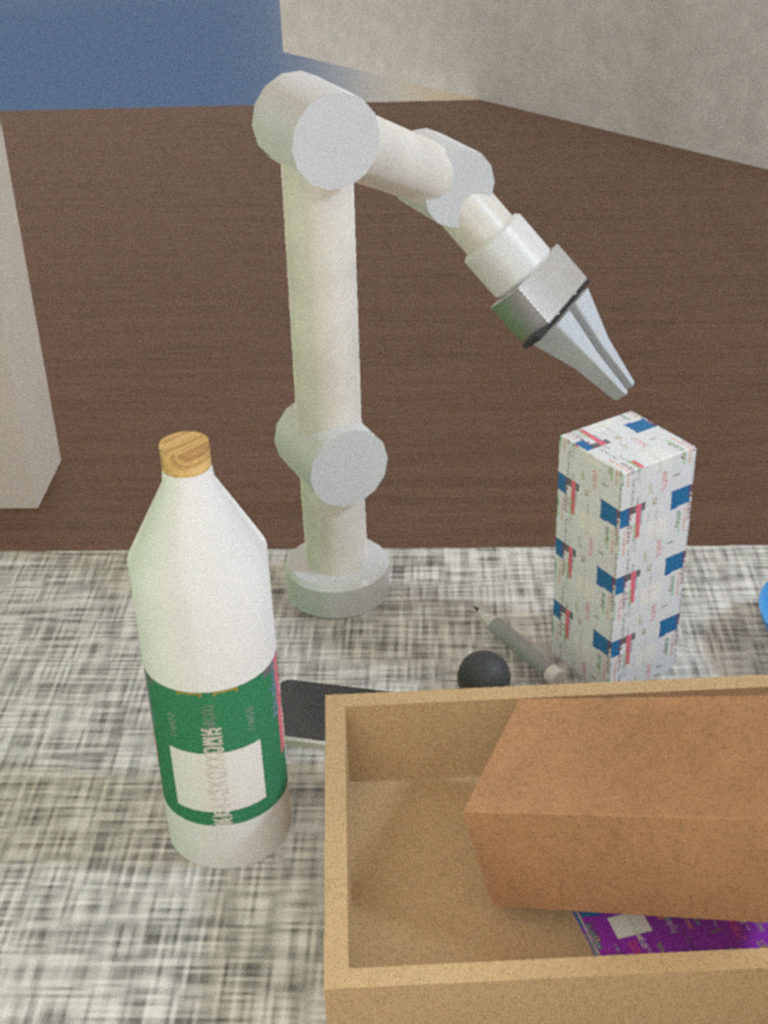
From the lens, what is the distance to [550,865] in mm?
858

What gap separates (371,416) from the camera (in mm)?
2955

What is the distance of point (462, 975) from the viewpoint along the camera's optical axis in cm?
76.6

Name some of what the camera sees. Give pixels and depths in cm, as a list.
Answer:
- ball [483, 671]: 106.0 cm
- box [620, 548]: 101.5 cm

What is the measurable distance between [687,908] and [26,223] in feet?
12.113

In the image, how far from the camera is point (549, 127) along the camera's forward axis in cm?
481.5

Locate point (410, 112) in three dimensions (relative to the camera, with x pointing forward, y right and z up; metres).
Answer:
(5.043, 0.098, 1.481)

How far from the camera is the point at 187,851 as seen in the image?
3.105 feet

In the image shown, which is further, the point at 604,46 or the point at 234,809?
the point at 604,46

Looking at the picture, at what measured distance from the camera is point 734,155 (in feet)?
14.453

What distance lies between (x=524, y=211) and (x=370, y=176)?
3083mm

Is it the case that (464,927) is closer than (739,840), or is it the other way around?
(739,840)

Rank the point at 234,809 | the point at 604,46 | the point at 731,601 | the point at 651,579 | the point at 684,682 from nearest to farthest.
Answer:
the point at 234,809, the point at 684,682, the point at 651,579, the point at 731,601, the point at 604,46

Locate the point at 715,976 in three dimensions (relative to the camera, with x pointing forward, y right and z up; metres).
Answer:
(0.766, 0.187, -0.261)

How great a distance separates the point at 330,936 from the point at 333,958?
16 mm

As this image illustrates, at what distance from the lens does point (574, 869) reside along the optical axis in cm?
85.2

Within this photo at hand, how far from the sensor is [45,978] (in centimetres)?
86.7

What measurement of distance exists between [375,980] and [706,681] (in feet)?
1.153
